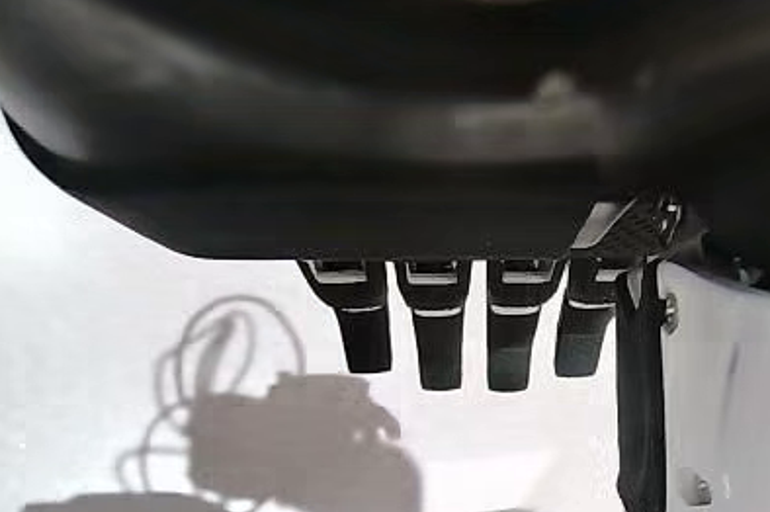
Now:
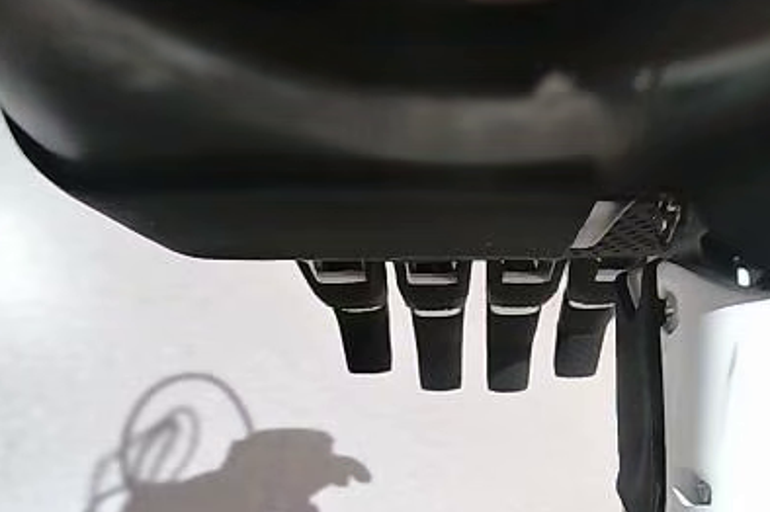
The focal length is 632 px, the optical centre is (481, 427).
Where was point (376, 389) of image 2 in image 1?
hidden
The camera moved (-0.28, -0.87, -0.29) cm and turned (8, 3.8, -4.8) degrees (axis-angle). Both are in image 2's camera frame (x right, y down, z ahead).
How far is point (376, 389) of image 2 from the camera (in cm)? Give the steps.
Match in image 1: hidden, so can't triangulate
Depth by eye ≈ 56.9 cm
